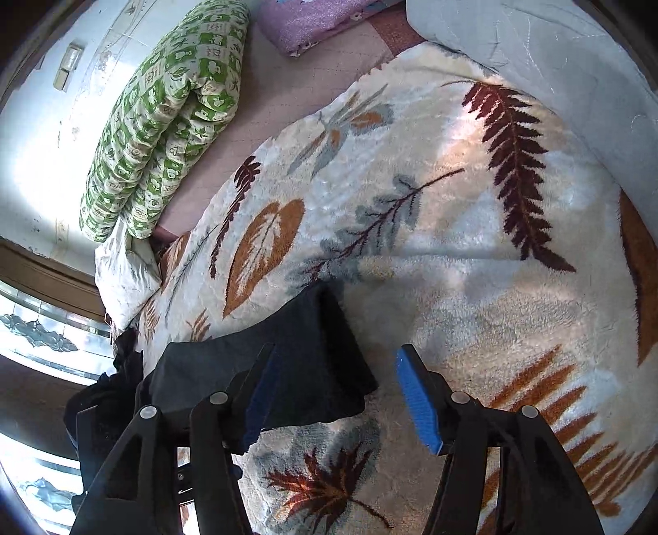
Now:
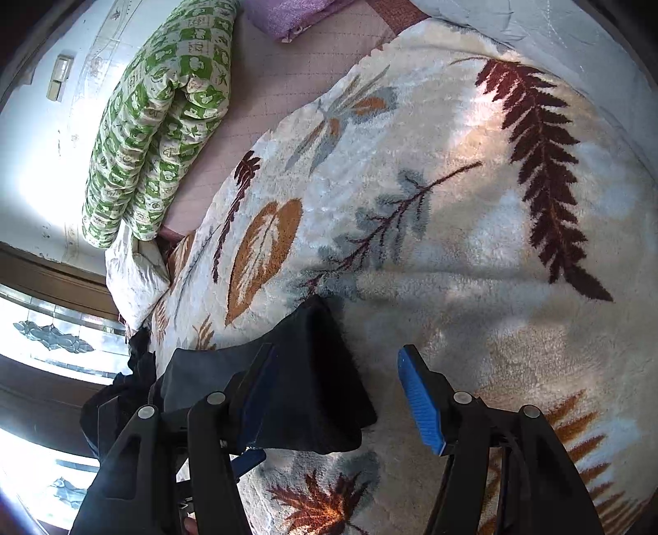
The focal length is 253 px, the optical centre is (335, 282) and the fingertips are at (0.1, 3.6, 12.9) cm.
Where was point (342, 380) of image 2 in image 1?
[345, 350]
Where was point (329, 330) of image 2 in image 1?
[331, 309]
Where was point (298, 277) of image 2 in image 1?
[302, 266]
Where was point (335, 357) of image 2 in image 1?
[338, 331]
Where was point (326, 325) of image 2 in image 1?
[328, 305]
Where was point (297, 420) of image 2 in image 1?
[302, 398]
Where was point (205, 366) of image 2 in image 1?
[201, 357]
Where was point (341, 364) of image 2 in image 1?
[342, 339]
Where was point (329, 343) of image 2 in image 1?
[331, 321]
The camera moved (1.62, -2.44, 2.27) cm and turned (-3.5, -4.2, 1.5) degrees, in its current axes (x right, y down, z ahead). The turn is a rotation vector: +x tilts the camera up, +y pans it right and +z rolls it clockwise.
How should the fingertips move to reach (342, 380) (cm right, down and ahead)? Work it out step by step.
Match in image 1: (345, 350)
Lens distortion: small
Corrected for the turn = (345, 350) rotated by (3.5, 4.2, -1.5) degrees = (365, 333)
Disparity in y = 333 - 380 = -47 px
Pixels from centre = 333 - 282 = 51 px
Depth = (focal length * move down - pixels from centre * move ahead) / disparity = (253 * (-2.44) - 51 * 2.27) / (-47) = (-617.32 - 115.77) / (-47) = -733.09 / (-47) = 15.6 cm
Right of the camera: about 0.5 cm
Down from the camera: about 6.4 cm
Offset = (right, down, depth) - fingertips = (0.5, 6.4, 15.6) - (0.1, 3.6, 12.9) = (0.4, 2.8, 2.7) cm
Between the fingers? no
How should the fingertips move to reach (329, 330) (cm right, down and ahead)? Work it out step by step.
Match in image 1: (331, 309)
Lens distortion: small
Corrected for the turn = (331, 309) rotated by (3.5, 4.2, -1.5) degrees = (350, 293)
Disparity in y = 293 - 330 = -37 px
Pixels from centre = 293 - 282 = 11 px
Depth = (focal length * move down - pixels from centre * move ahead) / disparity = (253 * (-2.44) - 11 * 2.27) / (-37) = (-617.32 - 24.97) / (-37) = -642.29 / (-37) = 17.4 cm
Right of the camera = (x - centre x) * depth / focal length = (329 - 335) * 17.4 / 253 = -0.4 cm
Down from the camera = (y - centre y) * depth / focal length = (330 - 282) * 17.4 / 253 = 3.3 cm
Offset = (right, down, depth) - fingertips = (-0.4, 3.3, 17.4) - (0.1, 3.6, 12.9) = (-0.5, -0.3, 4.5) cm
Between the fingers? no
